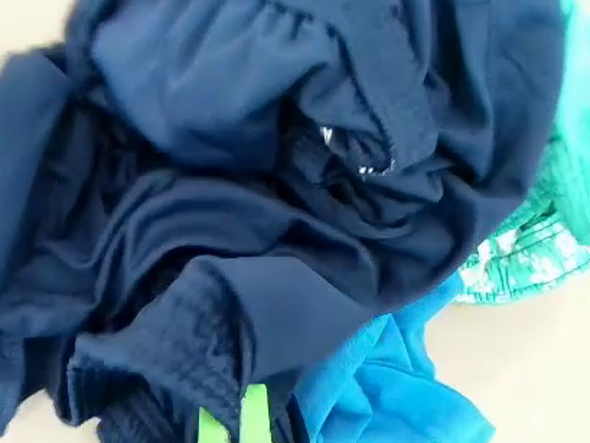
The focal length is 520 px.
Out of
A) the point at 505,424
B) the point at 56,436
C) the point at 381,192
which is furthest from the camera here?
the point at 505,424

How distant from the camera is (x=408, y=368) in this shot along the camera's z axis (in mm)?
249

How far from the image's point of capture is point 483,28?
0.635 ft

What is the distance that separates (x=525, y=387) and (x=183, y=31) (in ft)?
1.01

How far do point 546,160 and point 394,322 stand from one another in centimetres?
10.4

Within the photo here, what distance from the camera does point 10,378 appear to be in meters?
0.20

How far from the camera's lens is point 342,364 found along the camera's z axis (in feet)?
0.76

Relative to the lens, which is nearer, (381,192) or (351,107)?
(351,107)

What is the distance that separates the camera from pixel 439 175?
21.0 centimetres

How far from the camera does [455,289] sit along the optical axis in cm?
24.5

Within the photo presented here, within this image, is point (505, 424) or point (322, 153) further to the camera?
point (505, 424)

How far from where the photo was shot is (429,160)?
20.6 centimetres

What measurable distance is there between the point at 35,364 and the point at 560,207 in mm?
251

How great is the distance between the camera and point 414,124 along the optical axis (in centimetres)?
16.8

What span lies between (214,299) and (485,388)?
10.40 inches

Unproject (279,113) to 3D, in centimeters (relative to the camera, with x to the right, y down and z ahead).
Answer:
(-0.4, -3.1, 14.9)

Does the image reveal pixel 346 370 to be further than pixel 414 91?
Yes

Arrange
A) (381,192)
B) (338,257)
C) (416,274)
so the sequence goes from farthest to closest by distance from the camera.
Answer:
(416,274), (381,192), (338,257)

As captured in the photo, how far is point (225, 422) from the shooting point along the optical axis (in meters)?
0.11

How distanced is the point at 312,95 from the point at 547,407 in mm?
297

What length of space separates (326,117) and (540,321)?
0.826 ft

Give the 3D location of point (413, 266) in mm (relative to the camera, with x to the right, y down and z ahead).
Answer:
(51, 19, 222)

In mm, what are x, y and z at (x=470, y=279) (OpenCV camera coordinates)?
(102, 32, 290)
